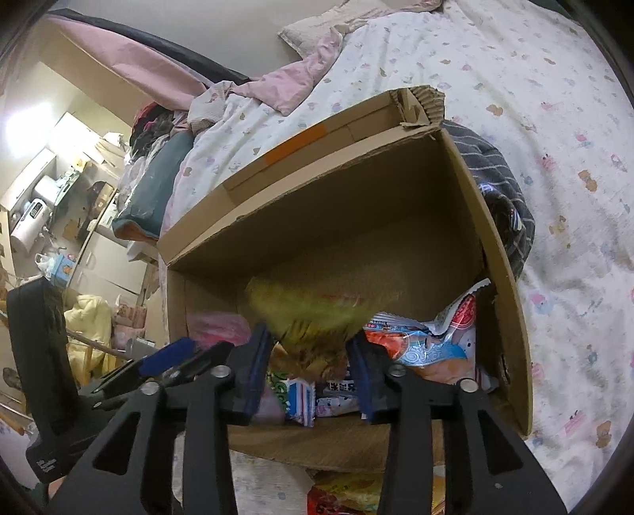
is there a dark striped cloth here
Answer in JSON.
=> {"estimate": true}
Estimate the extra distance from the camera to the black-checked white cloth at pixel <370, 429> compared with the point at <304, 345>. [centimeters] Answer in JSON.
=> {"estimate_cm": null}
